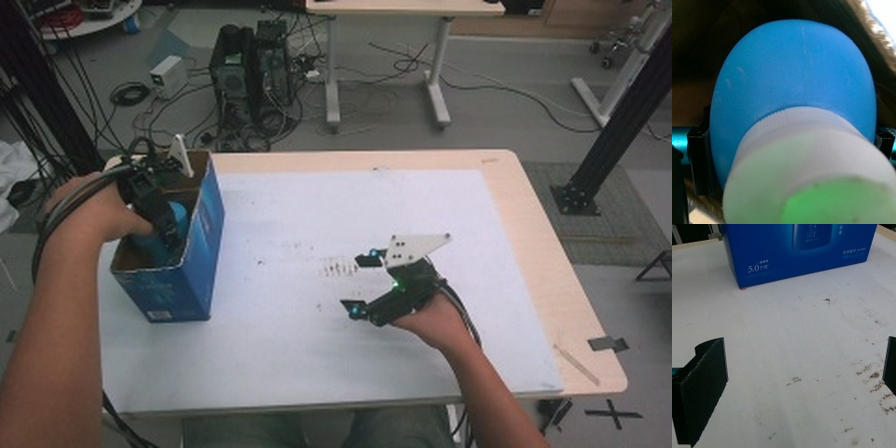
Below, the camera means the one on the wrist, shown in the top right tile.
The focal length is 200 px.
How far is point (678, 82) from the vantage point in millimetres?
141

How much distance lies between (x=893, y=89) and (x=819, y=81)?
3.8 centimetres

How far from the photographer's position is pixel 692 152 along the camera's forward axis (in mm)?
78

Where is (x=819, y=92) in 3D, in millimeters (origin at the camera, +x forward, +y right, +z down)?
(74, 12, -7)

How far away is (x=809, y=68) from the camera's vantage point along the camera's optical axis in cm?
7.4

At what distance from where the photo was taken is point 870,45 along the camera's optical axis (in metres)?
0.08

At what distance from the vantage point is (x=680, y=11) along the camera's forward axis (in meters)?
0.09

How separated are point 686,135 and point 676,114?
4.3 centimetres

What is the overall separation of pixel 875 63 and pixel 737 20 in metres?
0.17

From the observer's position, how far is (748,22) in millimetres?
211

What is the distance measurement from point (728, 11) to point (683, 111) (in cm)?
13.8

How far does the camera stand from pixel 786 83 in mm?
73

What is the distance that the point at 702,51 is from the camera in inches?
8.43

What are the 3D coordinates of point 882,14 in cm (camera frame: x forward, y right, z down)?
(22.7, 10.4, -10.4)

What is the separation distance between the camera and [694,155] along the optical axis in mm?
78

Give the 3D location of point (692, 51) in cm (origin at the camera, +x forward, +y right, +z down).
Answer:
(21.1, -9.9, -6.5)
